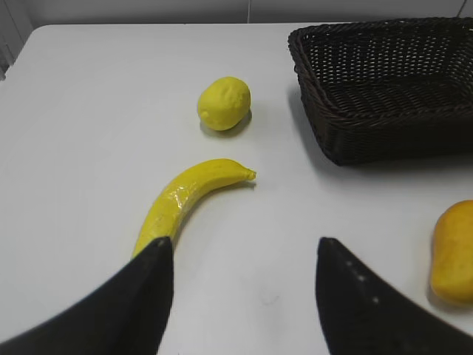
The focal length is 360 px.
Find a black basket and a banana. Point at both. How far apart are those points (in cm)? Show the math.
Black basket: pixel (384, 97), depth ≈ 54.3 cm
Banana: pixel (188, 198), depth ≈ 38.7 cm
Offset across the image ≈ 30.4 cm
Depth offset = 54.3 − 38.7 = 15.6 cm
Total distance = √(offset across the image² + depth offset²) = √(30.4² + 15.6²) = 34.2 cm
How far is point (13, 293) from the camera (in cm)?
34.6
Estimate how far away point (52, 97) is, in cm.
53.7
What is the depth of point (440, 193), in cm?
43.7
